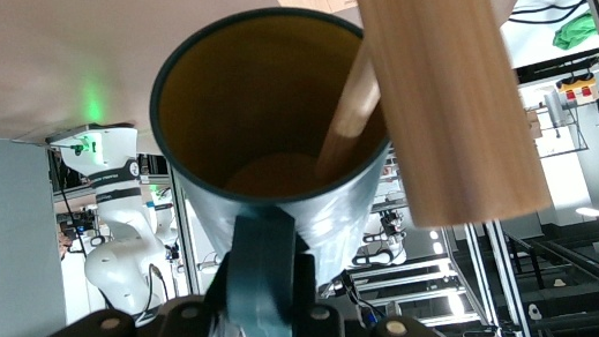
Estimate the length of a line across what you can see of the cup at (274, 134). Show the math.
Physical span: about 8.0 cm
Opposite edges: (152, 99), (382, 166)
Span in the image = sqrt((382 - 152)^2 + (166 - 99)^2) = 240 px
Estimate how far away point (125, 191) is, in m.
1.127
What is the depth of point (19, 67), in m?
0.670
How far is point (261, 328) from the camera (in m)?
0.126
